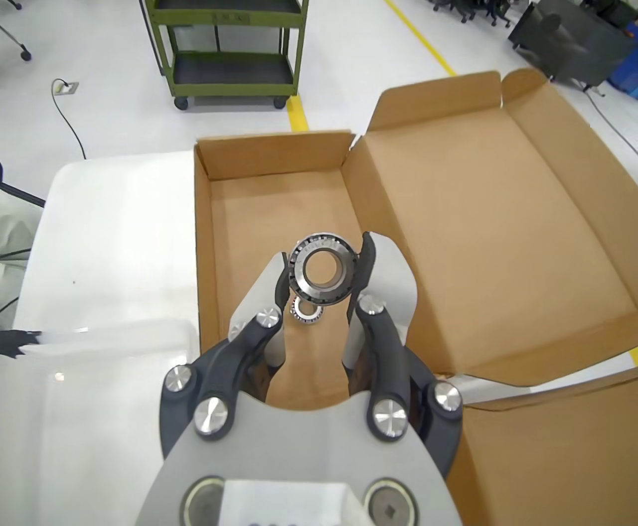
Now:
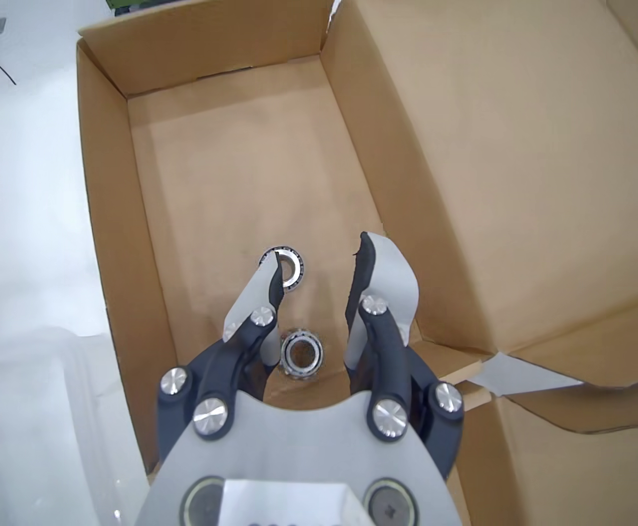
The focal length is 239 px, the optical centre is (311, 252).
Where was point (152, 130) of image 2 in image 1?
[226, 203]
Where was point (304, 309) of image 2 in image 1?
[318, 339]
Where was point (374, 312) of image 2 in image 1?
[371, 311]
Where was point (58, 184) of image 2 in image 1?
[148, 230]
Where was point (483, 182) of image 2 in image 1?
[443, 257]
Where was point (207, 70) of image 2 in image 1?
[267, 171]
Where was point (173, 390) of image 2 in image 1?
on the gripper
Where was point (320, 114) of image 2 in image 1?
[339, 205]
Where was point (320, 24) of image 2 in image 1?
[343, 150]
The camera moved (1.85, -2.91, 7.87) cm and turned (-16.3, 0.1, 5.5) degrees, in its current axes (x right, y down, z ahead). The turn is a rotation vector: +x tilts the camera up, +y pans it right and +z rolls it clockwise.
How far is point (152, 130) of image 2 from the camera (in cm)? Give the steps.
Same point in image 1: (226, 203)
Lens distortion: small
With the camera's turn undone = (226, 203) rotated by (16.3, -0.1, -5.5) degrees = (209, 135)
Disparity in x = 209 - 152 = 57 px
Pixels from centre = 209 - 311 = -102 px
Depth = (focal length · move right - pixels from centre · move ahead) / disparity = (239 · 1.85 - (-102) · 7.87) / 57 = (442.15 - (-802.74)) / 57 = 1244.89 / 57 = 21.8 cm
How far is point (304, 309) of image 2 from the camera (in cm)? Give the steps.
Same point in image 1: (318, 339)
Lens distortion: small
With the camera's turn undone = (318, 339) rotated by (16.3, -0.1, -5.5) degrees = (322, 267)
Disparity in y = 267 - 309 = -42 px
Pixels from centre = 267 - 252 = 15 px
Depth = (focal length · move down - pixels from centre · move ahead) / disparity = (239 · (-2.91) - 15 · 7.87) / (-42) = (-695.49 - 118.05) / (-42) = -813.54 / (-42) = 19.4 cm
